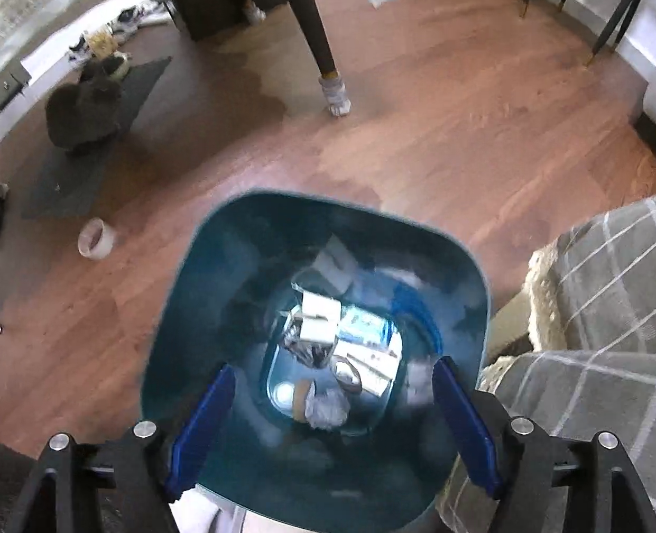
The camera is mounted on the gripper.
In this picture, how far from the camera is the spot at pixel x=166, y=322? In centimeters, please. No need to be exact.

22

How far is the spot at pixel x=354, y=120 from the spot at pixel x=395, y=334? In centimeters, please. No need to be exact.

42

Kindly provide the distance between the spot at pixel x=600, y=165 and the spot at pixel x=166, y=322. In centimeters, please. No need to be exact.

88

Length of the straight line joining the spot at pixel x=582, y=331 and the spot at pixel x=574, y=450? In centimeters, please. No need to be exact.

13

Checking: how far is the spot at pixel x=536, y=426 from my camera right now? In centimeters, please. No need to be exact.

7

